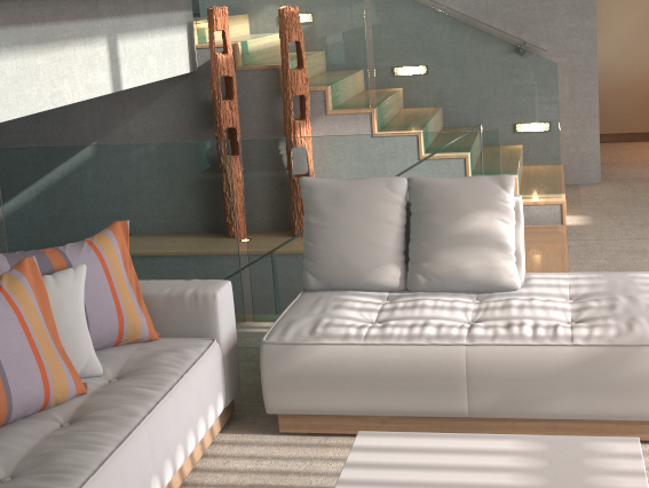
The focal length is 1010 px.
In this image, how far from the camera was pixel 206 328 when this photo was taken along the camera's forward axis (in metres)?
4.00

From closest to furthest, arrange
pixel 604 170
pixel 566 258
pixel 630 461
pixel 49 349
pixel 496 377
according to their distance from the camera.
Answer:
pixel 630 461, pixel 49 349, pixel 496 377, pixel 566 258, pixel 604 170

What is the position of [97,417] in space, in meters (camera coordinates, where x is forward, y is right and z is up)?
(3.31, -0.72, -0.55)

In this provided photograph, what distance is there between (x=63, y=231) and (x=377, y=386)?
2.40m

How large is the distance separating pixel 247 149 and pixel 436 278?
4.48 ft

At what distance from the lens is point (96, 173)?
213 inches

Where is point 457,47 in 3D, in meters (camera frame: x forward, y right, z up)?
(6.90, 0.92, 1.36)

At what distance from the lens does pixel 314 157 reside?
5118 millimetres

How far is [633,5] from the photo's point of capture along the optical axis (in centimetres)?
972

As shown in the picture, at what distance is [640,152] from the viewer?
9465 millimetres

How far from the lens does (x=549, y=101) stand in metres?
6.86

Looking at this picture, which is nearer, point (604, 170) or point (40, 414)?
point (40, 414)

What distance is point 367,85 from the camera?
280 inches

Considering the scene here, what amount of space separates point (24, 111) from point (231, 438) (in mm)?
1961

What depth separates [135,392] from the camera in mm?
3472

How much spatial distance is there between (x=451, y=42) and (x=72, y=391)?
430cm

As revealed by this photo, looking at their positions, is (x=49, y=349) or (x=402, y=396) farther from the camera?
(x=402, y=396)

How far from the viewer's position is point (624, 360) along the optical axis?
362 centimetres

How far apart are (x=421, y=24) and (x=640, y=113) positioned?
13.0 feet

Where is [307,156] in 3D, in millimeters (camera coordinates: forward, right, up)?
(5125, -87, 446)

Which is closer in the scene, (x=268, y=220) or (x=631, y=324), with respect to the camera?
(x=631, y=324)

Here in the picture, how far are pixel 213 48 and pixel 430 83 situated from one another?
154cm

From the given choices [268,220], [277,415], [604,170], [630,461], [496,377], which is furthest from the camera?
[604,170]
